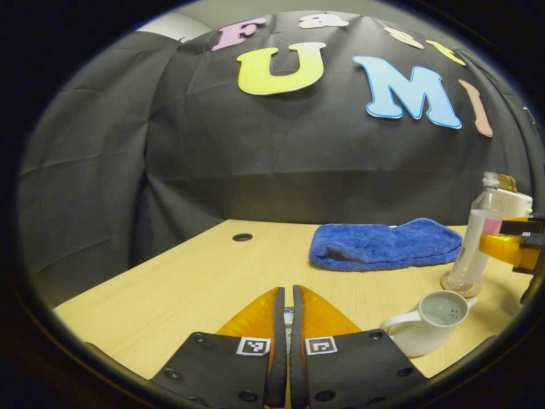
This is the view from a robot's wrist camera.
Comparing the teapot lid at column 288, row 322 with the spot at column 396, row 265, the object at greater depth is the spot at column 396, row 265.
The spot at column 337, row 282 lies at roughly 27.6 cm from the camera.
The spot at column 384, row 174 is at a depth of 48.2 cm.
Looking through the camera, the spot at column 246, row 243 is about 48.2 cm away.
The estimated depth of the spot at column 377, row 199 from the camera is 50.9 cm.
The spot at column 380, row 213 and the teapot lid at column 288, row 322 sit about 55.3 cm from each other.
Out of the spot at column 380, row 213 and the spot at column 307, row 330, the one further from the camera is the spot at column 380, row 213.
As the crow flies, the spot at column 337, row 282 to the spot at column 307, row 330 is 23.7 cm.
